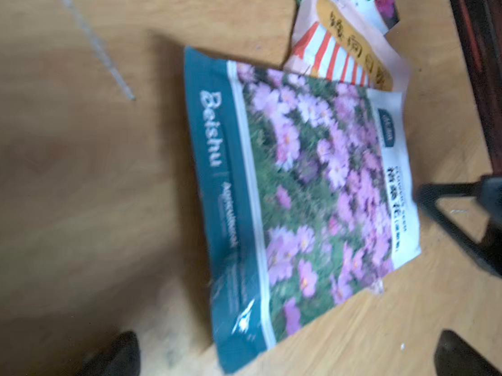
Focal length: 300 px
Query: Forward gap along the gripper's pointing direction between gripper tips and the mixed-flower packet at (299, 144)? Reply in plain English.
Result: Depth-wise, along the approach, the mixed-flower packet at (299, 144) lies in front of the fingers by 7.1cm.
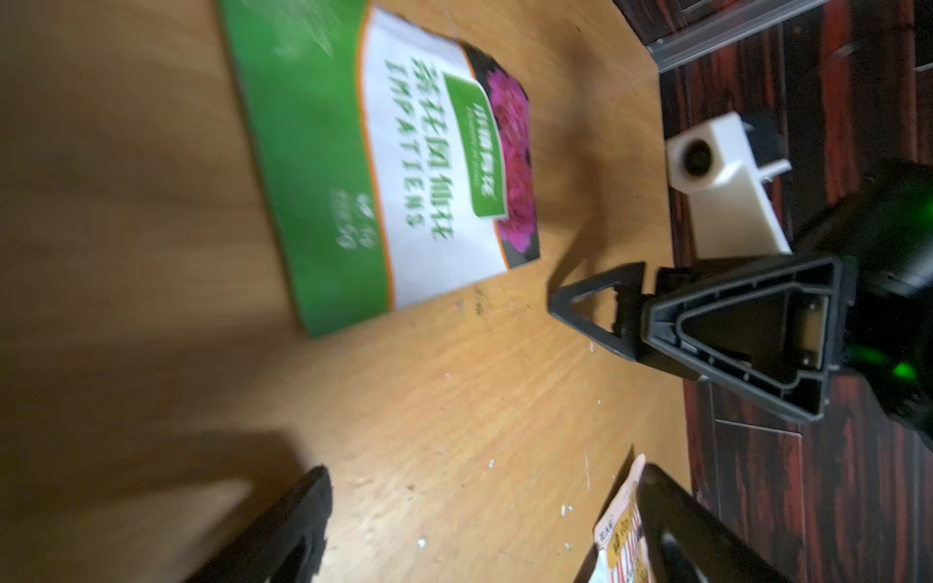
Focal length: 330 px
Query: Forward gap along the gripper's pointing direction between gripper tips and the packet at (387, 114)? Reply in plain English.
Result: Depth-wise, along the approach, the packet at (387, 114) lies in front of the fingers by 7.2cm.
